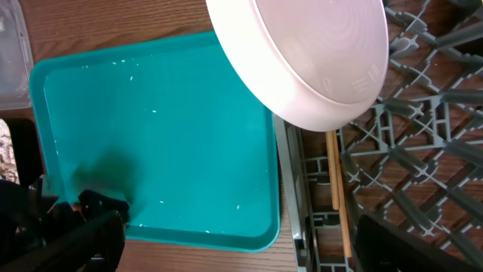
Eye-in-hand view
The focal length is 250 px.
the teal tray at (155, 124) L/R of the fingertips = left
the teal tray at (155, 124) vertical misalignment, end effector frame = down by 6.8 centimeters
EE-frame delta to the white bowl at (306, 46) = right by 4.1 centimeters, up by 5.8 centimeters and forward by 8.8 centimeters
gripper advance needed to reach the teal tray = 27.0 centimeters
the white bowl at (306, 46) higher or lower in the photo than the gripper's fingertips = higher
